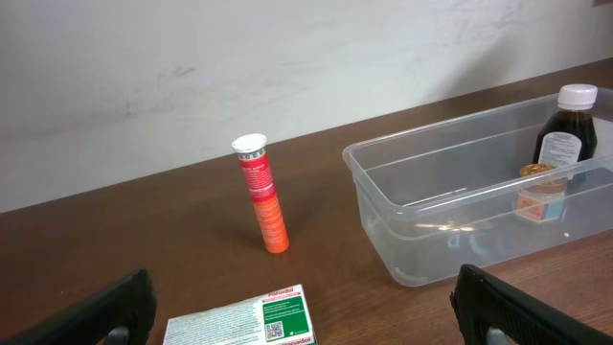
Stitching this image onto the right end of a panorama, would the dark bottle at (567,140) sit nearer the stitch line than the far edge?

no

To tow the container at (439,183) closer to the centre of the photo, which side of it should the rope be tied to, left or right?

left

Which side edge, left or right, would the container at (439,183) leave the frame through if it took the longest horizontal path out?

left

